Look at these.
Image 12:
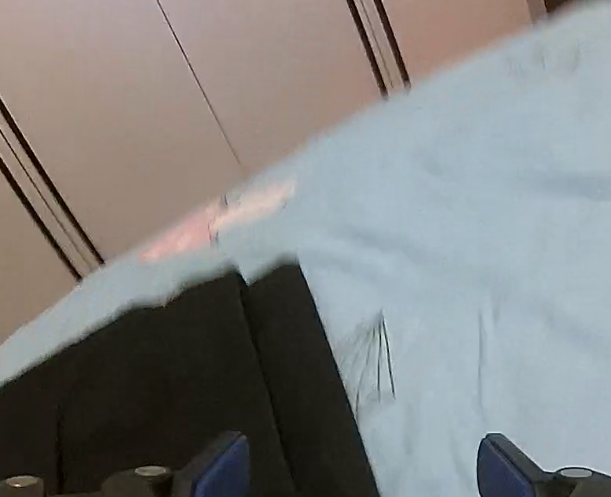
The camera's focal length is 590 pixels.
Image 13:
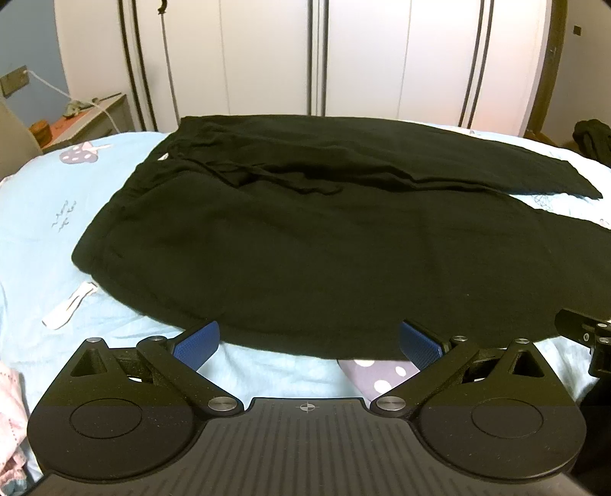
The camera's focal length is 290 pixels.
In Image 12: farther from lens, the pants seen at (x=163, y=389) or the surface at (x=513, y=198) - The surface at (x=513, y=198)
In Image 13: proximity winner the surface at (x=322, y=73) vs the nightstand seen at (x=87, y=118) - The nightstand seen at (x=87, y=118)
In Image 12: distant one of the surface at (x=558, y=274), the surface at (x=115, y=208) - The surface at (x=115, y=208)
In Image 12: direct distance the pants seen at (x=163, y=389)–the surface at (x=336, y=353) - 9.0 cm
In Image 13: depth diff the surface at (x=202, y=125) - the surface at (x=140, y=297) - 27.0 cm
